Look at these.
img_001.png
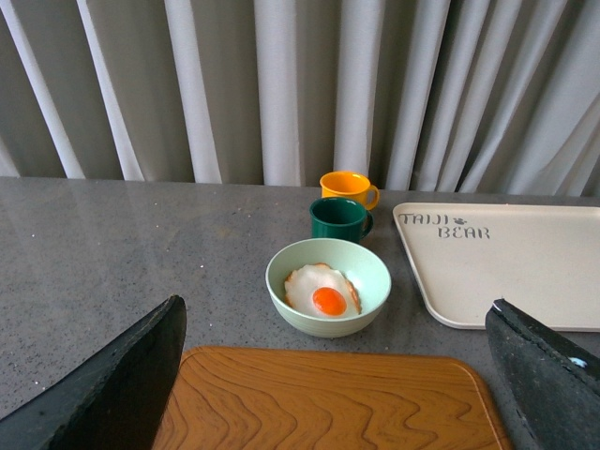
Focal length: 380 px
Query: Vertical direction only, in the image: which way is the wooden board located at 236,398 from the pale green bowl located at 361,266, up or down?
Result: down
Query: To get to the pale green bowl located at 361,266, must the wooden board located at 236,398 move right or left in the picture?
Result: right
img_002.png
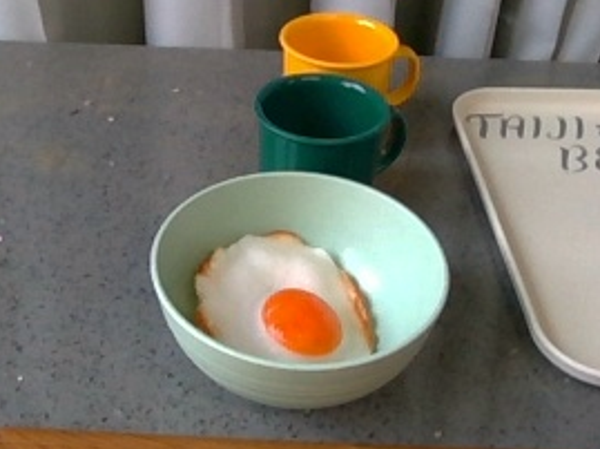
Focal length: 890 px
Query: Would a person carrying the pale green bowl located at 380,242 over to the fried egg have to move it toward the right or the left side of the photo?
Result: left
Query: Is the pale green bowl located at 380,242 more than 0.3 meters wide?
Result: No.
